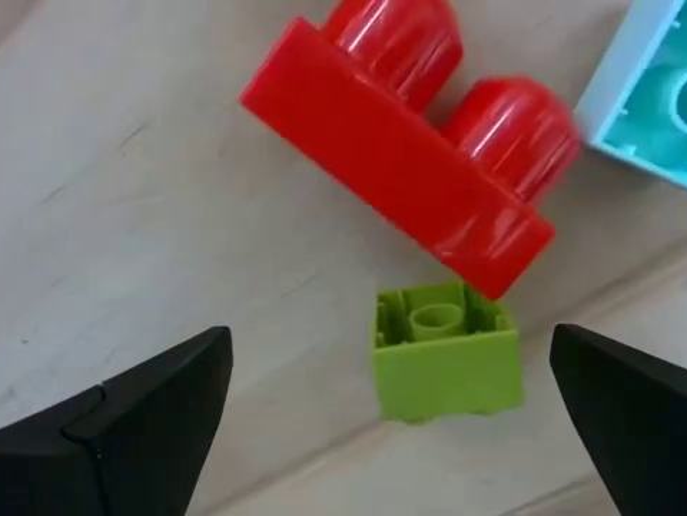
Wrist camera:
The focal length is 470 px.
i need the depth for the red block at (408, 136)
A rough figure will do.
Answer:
Approx. 84 mm.
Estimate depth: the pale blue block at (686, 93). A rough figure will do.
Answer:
Approx. 88 mm.
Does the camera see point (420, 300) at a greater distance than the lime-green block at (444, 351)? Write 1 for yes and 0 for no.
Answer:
1
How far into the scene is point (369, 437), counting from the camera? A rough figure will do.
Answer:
Approx. 146 mm.
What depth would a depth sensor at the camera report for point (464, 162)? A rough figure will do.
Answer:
Approx. 85 mm.
